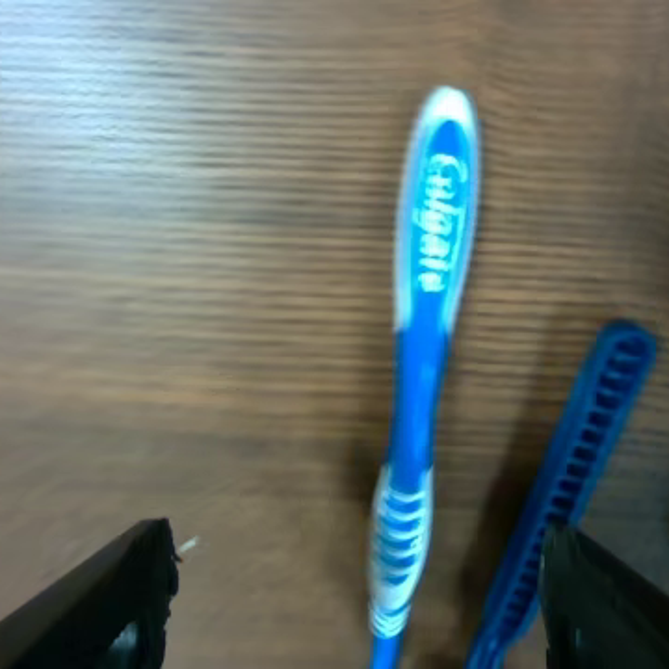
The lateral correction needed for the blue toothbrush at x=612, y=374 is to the right.
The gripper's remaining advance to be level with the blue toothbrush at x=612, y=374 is 1.8 inches.
